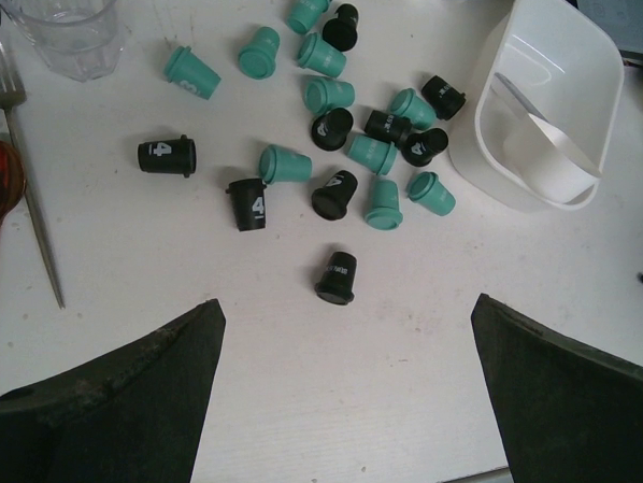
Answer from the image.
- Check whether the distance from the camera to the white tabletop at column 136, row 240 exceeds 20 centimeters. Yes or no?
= yes
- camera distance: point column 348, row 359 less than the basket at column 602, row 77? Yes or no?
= yes
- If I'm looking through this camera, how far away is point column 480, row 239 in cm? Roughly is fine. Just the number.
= 47
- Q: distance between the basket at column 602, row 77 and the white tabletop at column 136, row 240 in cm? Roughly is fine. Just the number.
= 55
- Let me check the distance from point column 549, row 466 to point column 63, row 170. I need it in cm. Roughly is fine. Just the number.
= 38
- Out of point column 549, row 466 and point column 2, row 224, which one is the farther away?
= point column 2, row 224
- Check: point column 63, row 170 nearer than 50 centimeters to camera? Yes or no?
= yes
